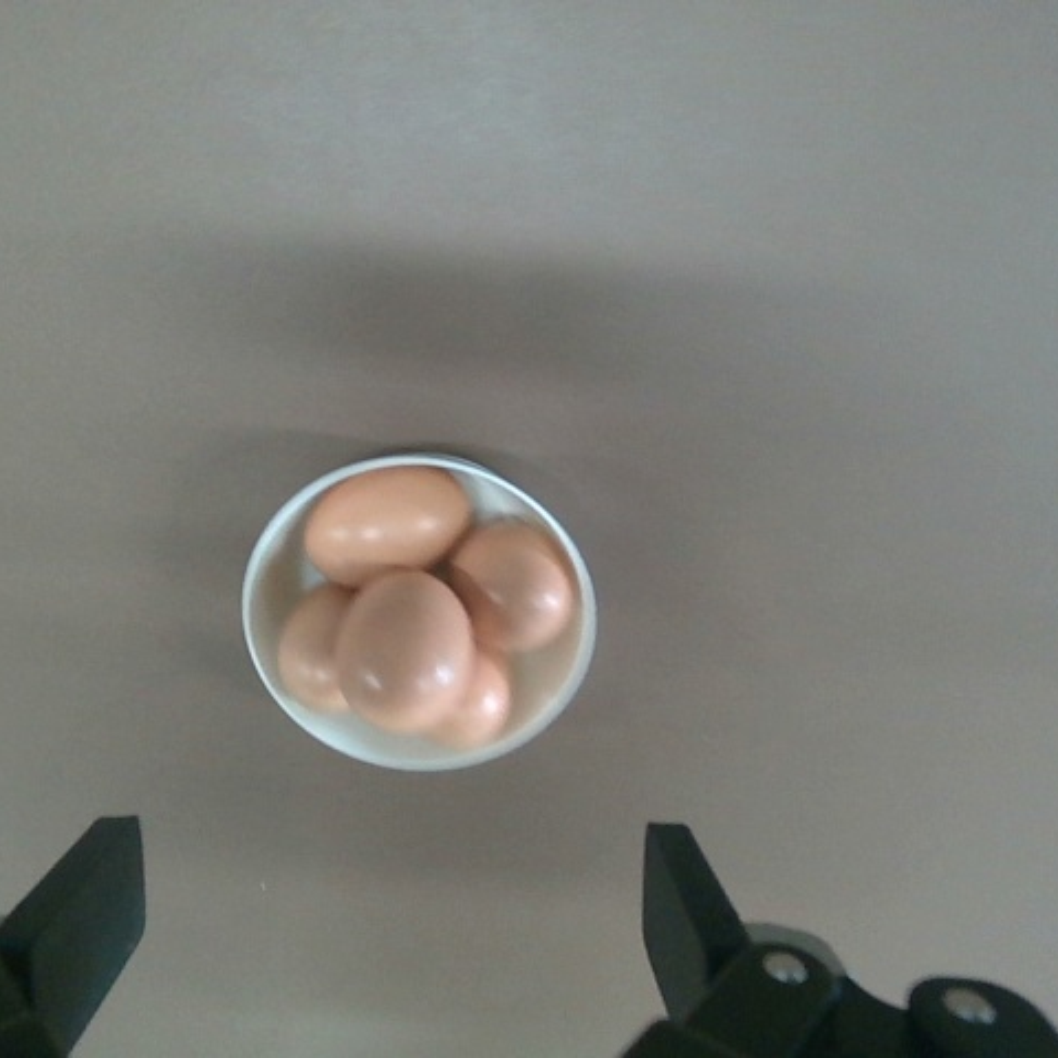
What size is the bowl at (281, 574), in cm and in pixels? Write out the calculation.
Actual size ~ 12.1 cm
Edge pixels: (243, 612), (594, 612)
Size in the image = 594 - 243 = 351 px
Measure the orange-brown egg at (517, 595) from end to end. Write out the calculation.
Actual size ~ 4.5 cm
Edge pixels: (486, 524), (540, 645)
Size in the image = sqrt((540 - 486)**2 + (645 - 524)**2) = 133 px
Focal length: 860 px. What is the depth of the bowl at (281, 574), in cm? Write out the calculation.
Depth = focal length * actual size / size in the image = 860 * 12.1 / 351 = 29.6 cm
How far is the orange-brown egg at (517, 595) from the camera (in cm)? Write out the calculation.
Depth = focal length * actual size / size in the image = 860 * 4.5 / 133 = 29.1 cm
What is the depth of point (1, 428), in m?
0.313
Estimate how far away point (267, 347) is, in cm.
30.0
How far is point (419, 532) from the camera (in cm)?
28.8
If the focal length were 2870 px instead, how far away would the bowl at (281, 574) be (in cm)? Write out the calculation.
Depth = focal length * actual size / size in the image = 2870 * 12.1 / 351 = 98.9 cm
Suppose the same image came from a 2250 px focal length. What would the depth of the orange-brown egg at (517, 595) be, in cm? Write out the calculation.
Depth = focal length * actual size / size in the image = 2250 * 4.5 / 133 = 76.1 cm
